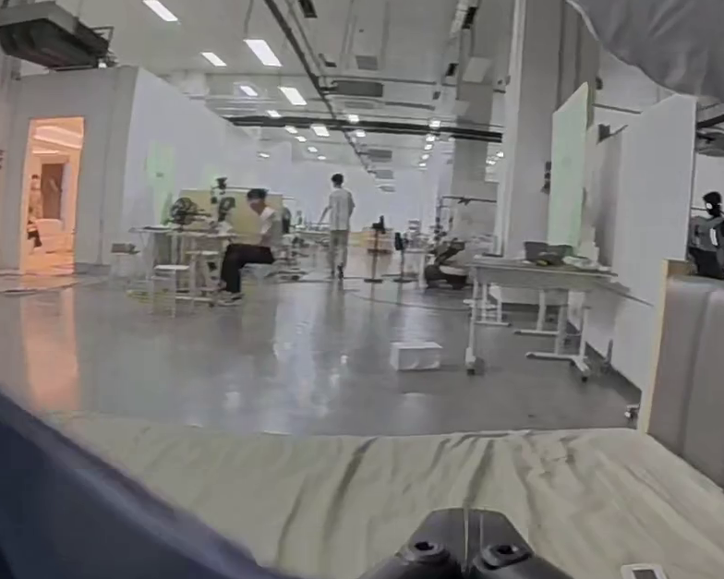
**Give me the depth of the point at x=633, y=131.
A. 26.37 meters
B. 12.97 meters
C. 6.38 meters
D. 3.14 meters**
D

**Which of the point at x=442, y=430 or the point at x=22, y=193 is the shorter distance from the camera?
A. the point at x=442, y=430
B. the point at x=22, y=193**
A

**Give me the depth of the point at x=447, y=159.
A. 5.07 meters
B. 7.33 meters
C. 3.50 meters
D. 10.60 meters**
B

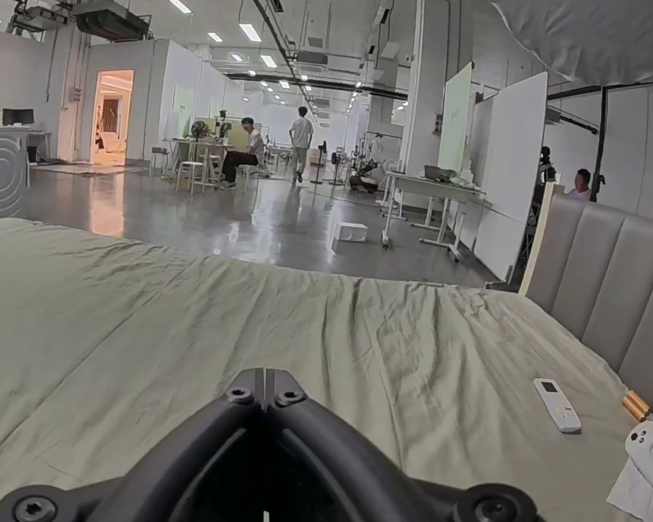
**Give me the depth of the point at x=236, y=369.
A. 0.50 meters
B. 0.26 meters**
A

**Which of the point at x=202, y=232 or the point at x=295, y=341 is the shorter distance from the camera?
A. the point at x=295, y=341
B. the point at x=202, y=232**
A

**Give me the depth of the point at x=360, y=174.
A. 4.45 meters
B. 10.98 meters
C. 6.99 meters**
C

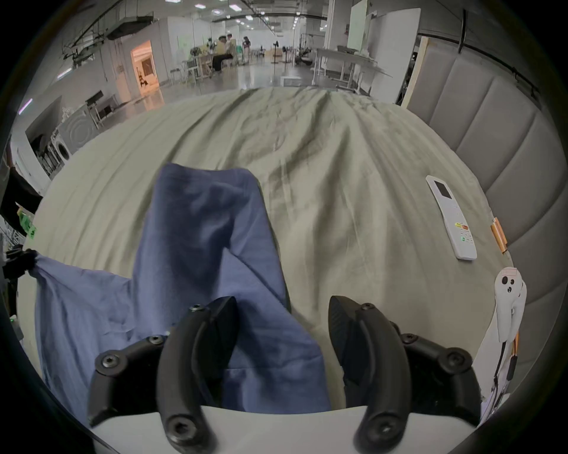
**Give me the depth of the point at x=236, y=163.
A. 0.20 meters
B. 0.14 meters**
A

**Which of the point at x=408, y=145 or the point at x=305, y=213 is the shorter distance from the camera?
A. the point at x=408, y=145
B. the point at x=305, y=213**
B

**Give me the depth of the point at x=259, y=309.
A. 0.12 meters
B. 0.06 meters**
A

